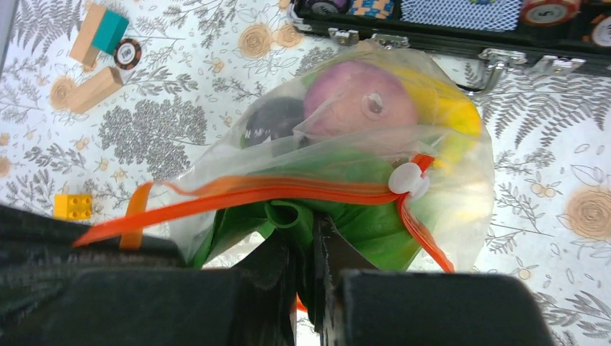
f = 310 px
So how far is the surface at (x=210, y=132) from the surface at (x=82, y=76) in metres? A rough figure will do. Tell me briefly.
Looks like 0.21 metres.
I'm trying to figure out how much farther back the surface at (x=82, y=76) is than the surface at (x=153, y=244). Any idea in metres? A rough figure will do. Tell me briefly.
Roughly 0.30 metres farther from the camera.
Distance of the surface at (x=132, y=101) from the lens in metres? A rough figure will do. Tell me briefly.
Roughly 0.38 metres.
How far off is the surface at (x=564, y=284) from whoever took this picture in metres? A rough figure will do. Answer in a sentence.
I'd say 0.27 metres.
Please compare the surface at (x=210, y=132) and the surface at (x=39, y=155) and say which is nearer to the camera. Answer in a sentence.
I'd say the surface at (x=210, y=132).
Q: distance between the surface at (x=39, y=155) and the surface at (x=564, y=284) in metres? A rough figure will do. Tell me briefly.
approx 0.62 metres
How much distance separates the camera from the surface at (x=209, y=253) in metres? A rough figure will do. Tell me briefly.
Approximately 0.12 metres.
